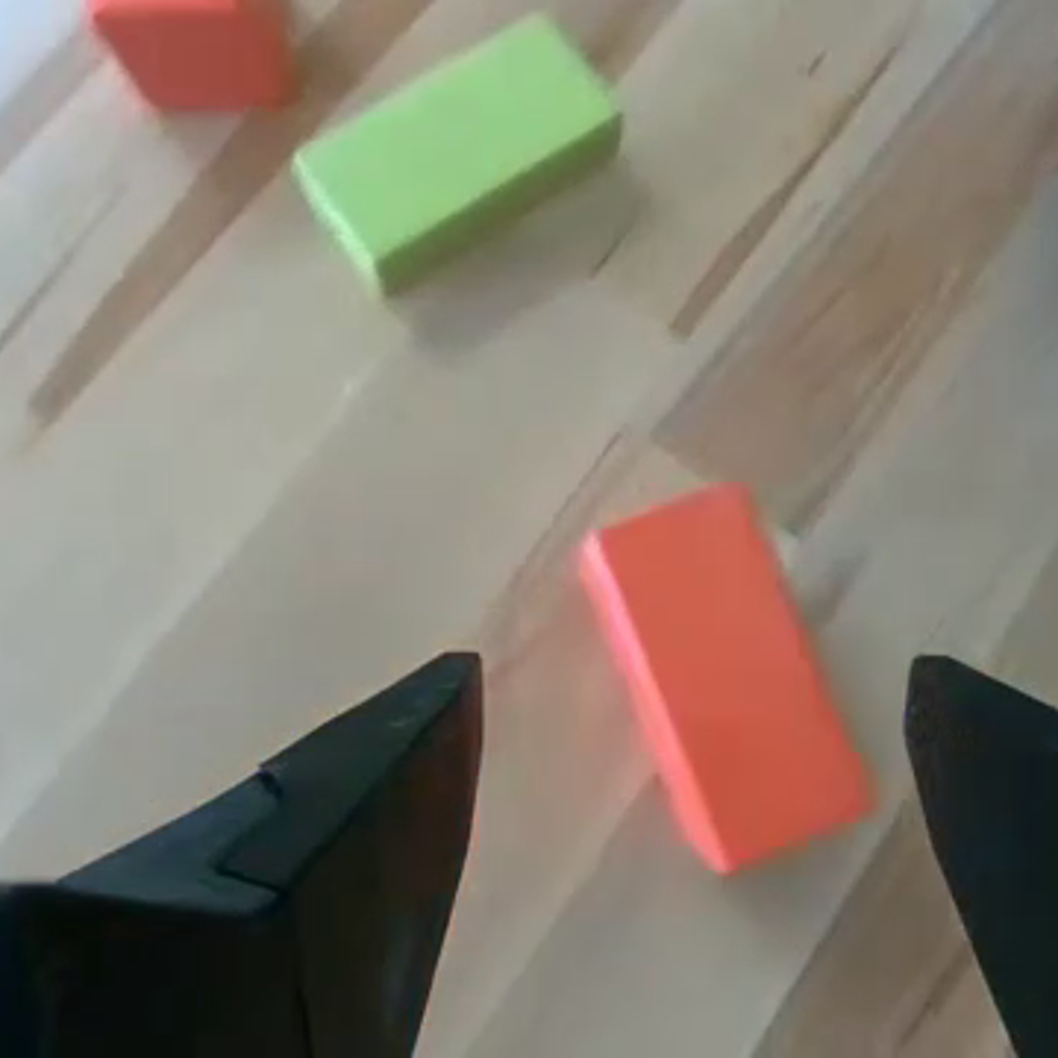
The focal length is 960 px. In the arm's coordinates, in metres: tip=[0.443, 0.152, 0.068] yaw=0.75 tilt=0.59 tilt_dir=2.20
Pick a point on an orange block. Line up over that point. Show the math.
Orange block: pixel (721, 715)
Spot straight below the gripper: (668, 721)
Error right in the image: about 0.008 m
Error up in the image: about 0.000 m
Image right, in the arm's axes = (cos(yaw), sin(yaw)) = (cos(0.75), sin(0.75)) = (0.732, 0.682)
Image up, in the arm's axes = (-sin(yaw), cos(yaw)) = (-0.682, 0.732)
Move = error right * image right + error up * image up = 0.008 * (0.732, 0.682) + 0.000 * (-0.682, 0.732) = (0.006, 0.005) m
Goal = tip + move = (0.443, 0.152) + (0.006, 0.005) = (0.449, 0.157) m
Distance to move = sqrt(0.006^2 + 0.005^2) = 0.008 m
Lined up before the move (within 0.02 m)? 0.008 < 0.02, so yes
